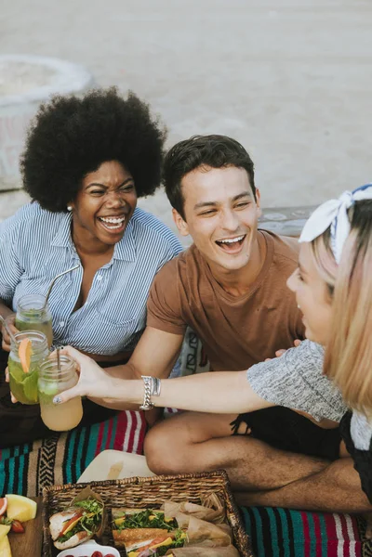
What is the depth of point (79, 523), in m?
2.416
